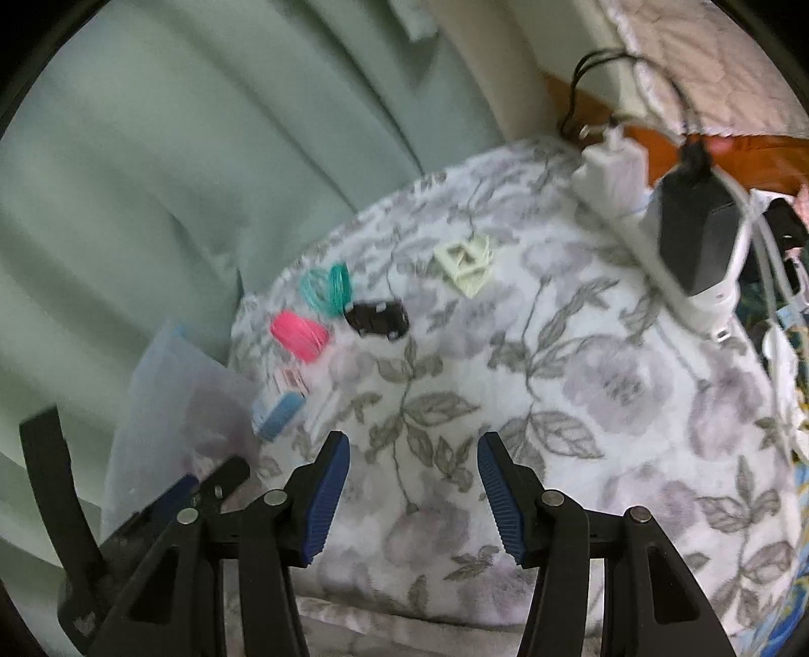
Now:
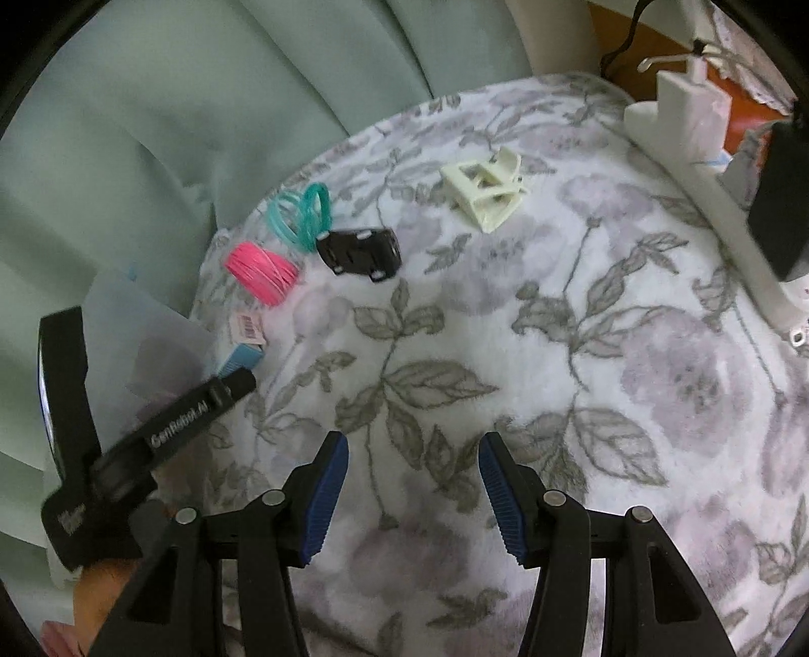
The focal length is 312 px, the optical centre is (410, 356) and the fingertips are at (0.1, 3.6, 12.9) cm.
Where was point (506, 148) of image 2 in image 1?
[478, 231]
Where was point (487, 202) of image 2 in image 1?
[468, 275]
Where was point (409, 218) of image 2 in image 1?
[413, 289]
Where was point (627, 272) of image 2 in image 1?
[568, 314]
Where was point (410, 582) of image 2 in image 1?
[430, 549]
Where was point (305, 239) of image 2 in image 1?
[333, 308]
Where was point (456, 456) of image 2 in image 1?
[455, 454]
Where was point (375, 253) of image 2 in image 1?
[390, 320]
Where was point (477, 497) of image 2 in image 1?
[471, 480]
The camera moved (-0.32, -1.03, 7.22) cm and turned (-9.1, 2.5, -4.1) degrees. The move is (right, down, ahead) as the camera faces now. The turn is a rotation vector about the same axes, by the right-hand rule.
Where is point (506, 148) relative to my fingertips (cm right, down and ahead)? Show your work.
Same point in image 1: (478, 231)
Lens distortion: too large to triangulate
Depth ≈ 15.4 cm
Right of the camera ≈ 5.9 cm
Down from the camera ≈ -12.8 cm
Offset = (right, down, depth) − fingertips = (5.9, -12.8, 15.4) − (0.1, 3.6, 12.9) = (5.8, -16.4, 2.5) cm
Is that point where the fingertips would close? no
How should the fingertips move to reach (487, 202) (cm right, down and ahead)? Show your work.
Same point in image 1: (468, 275)
Lens distortion: too large to triangulate
Depth ≈ 16.0 cm
Right of the camera ≈ 4.5 cm
Down from the camera ≈ -8.8 cm
Offset = (right, down, depth) − fingertips = (4.5, -8.8, 16.0) − (0.1, 3.6, 12.9) = (4.4, -12.4, 3.1) cm
Is that point where the fingertips would close? no
